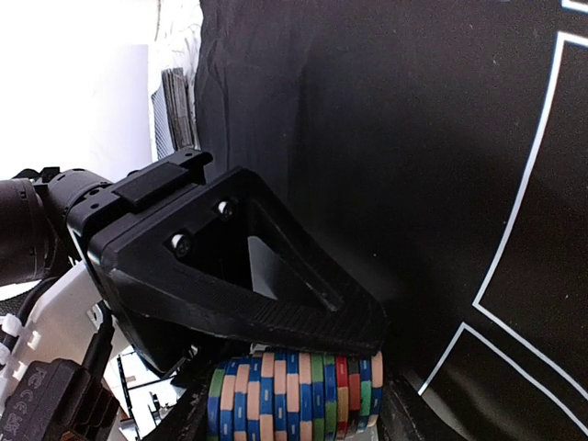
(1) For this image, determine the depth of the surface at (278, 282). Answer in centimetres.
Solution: 16.6 centimetres
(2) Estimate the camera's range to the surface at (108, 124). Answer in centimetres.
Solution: 61.5 centimetres
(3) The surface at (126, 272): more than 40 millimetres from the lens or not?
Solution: Yes
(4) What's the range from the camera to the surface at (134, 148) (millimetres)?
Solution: 673 millimetres
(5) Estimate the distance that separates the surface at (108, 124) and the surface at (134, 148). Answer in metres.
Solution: 0.088 metres
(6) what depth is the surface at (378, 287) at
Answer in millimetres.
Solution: 106 millimetres
